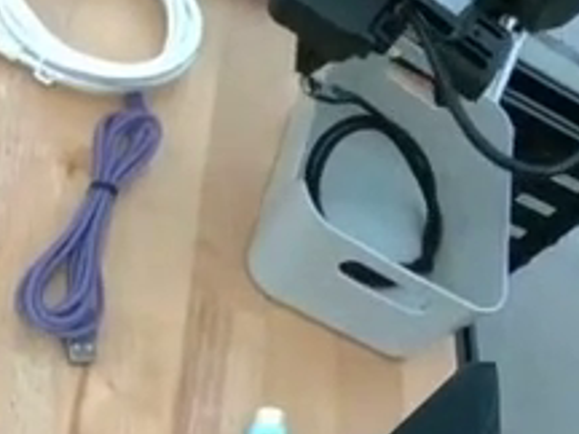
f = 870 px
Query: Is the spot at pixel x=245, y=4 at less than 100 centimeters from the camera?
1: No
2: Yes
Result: 2
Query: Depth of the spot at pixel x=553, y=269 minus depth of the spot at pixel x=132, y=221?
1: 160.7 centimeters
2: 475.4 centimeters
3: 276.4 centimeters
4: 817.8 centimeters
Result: 1
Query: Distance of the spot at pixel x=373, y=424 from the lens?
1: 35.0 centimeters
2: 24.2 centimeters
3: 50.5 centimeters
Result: 3
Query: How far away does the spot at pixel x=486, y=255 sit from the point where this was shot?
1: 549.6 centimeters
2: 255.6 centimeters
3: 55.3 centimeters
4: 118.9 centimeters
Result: 3
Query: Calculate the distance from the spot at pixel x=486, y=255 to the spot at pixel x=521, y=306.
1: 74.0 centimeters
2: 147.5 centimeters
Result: 2
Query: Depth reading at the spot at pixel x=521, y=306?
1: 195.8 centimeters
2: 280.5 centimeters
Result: 1
